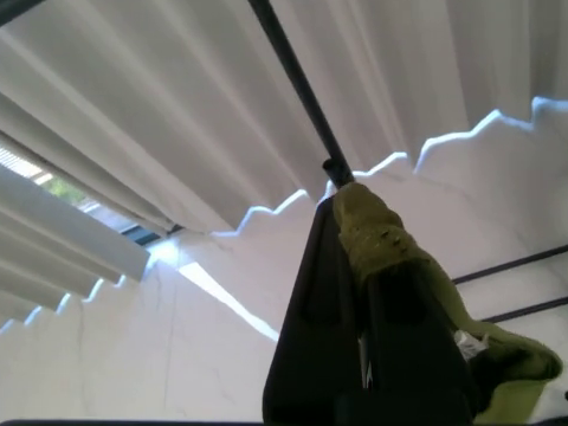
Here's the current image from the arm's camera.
distance from camera to the point at (142, 265) (m): 1.88
distance the point at (243, 133) to the point at (357, 65) (m): 0.46
the point at (142, 265)–the point at (333, 109) distance (m): 1.18
closer to camera (the point at (149, 245) vs the point at (333, 109)): point at (333, 109)
measured distance the point at (281, 199) to the point at (244, 386) (m): 0.75
nearer the camera, the point at (244, 386) or the point at (281, 199): point at (244, 386)
the point at (243, 133) distance from viewpoint (m): 1.39
